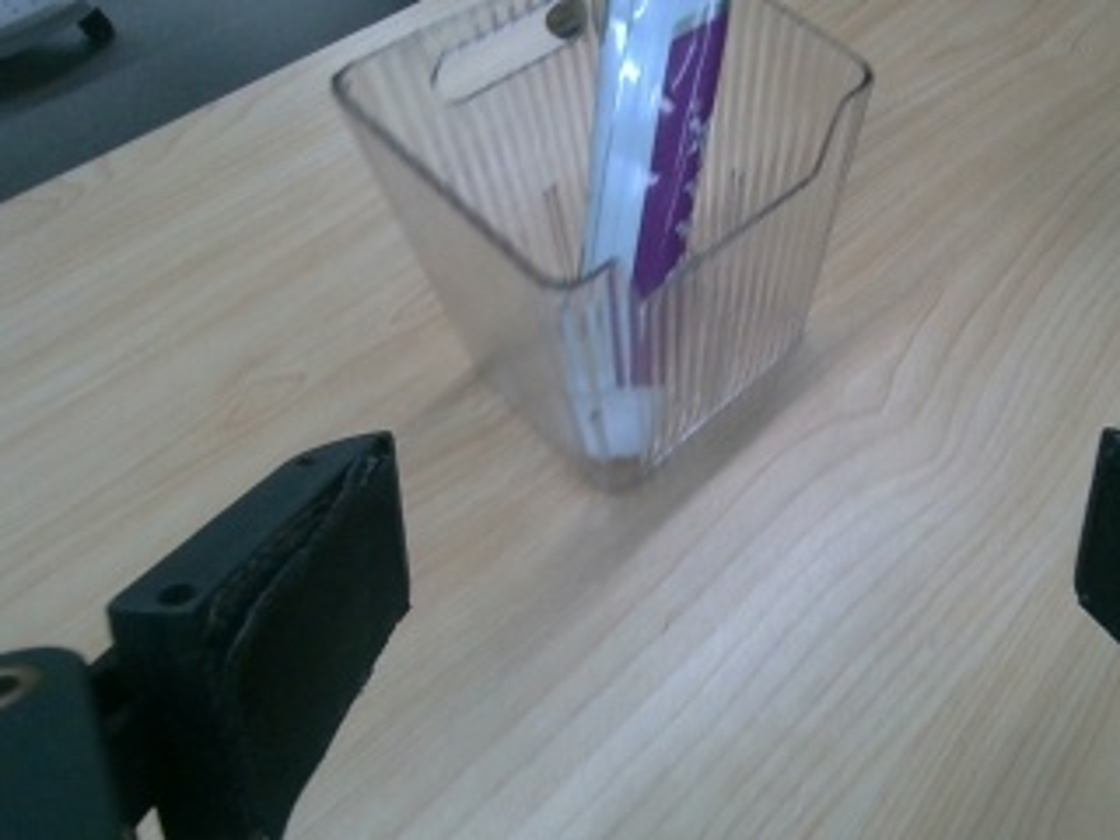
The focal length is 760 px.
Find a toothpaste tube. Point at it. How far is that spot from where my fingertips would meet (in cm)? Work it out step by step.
Where the fingertips would meet: pixel (727, 463), depth ≈ 11.2 cm
Toothpaste tube: pixel (666, 33), depth ≈ 20.1 cm
Ahead = object depth − fingertip depth = 20.1 − 11.2 = 8.9 cm
Right of the fingertips ≈ -0.8 cm
Down from the fingertips ≈ -10.9 cm
Total distance = √(ahead² + right² + down²) = √(8.9² + (-0.8)² + (-10.9)²) = 14.1 cm
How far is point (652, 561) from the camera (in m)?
0.235
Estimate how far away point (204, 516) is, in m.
0.249
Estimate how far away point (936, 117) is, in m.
0.354
